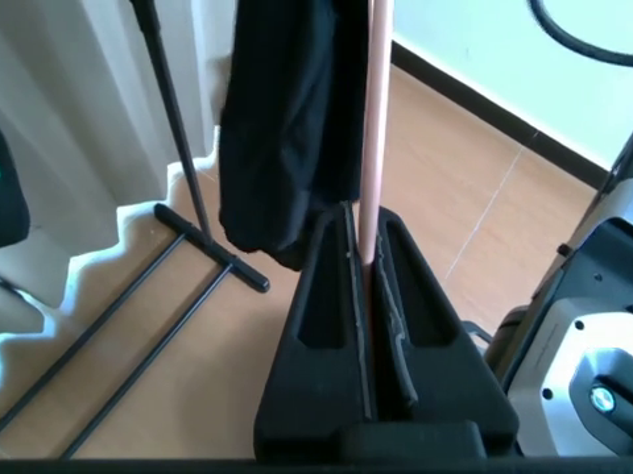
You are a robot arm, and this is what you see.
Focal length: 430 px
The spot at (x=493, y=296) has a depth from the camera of 1264 millimeters.
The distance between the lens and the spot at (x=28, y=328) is 1028 millimeters.
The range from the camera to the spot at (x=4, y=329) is 975 millimeters.
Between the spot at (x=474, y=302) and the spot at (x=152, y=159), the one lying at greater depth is the spot at (x=474, y=302).
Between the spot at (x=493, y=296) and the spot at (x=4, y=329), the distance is 1271 millimeters.
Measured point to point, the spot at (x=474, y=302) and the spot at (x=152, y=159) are 969 millimeters apart.
